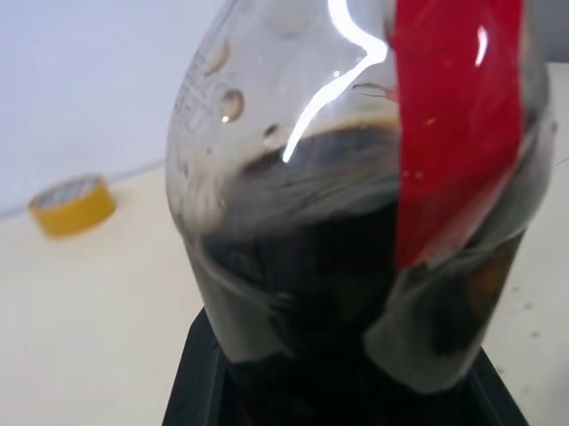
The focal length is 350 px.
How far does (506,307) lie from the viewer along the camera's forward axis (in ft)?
0.672

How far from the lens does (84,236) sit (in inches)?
15.36

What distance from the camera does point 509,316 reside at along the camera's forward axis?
0.654 feet

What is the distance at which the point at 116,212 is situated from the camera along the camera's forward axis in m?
0.429

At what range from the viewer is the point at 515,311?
0.659 ft

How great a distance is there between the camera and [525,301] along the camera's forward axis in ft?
0.676

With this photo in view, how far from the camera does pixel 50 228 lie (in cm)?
40.0

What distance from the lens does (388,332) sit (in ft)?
0.242

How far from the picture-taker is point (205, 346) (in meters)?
0.067
